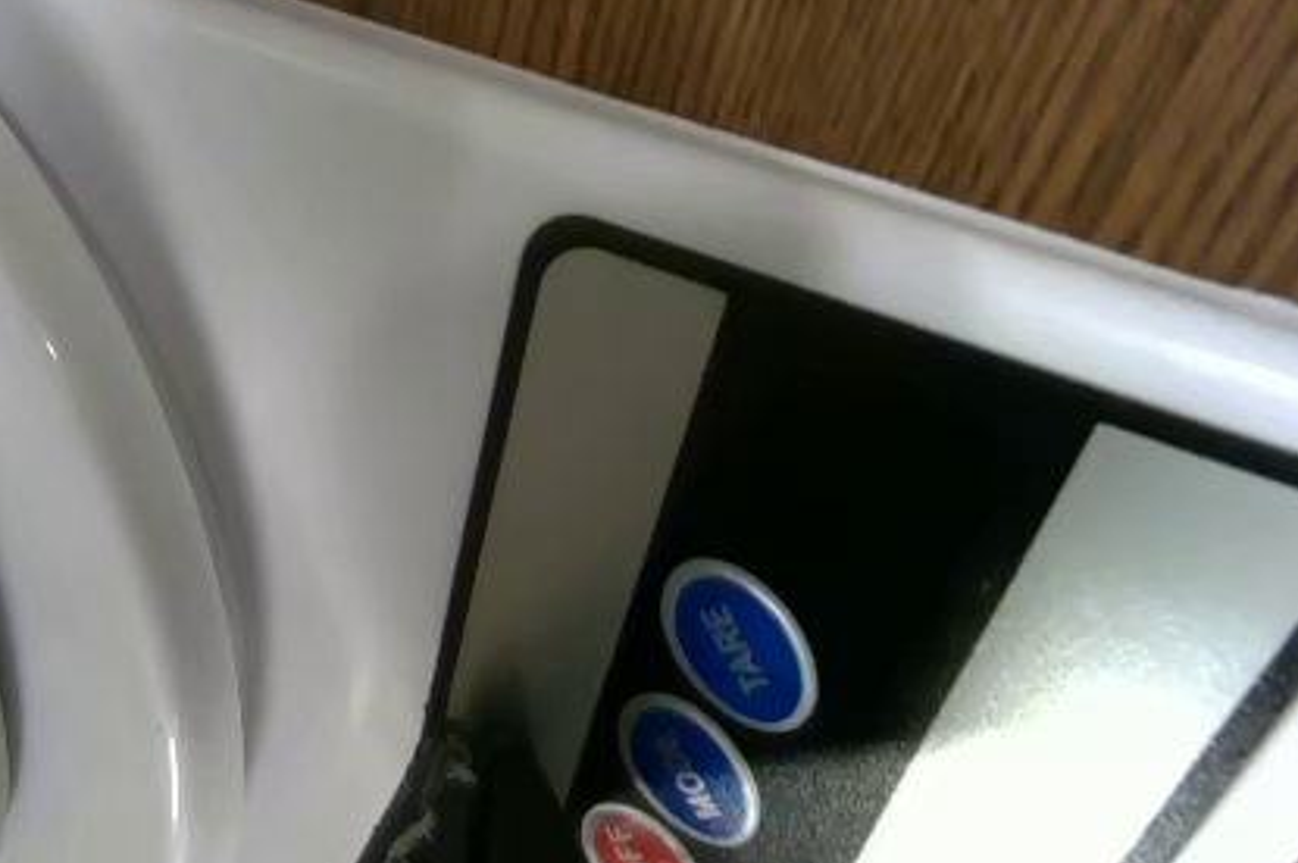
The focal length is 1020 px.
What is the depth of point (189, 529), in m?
0.10
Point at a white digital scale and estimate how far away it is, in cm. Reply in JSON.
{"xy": [333, 317], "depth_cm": 8.8}
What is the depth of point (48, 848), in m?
0.12
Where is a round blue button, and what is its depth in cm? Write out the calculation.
Pixel: (730, 626)
Endpoints: (670, 578), (807, 715)
Size in pixels = sqrt((807 - 670)^2 + (715 - 578)^2) = 194 px
Actual size: about 1.5 cm
Distance from the camera = focal length * actual size / size in pixels = 1020 * 1.5 / 194 = 7.9 cm
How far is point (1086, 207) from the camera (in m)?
0.07
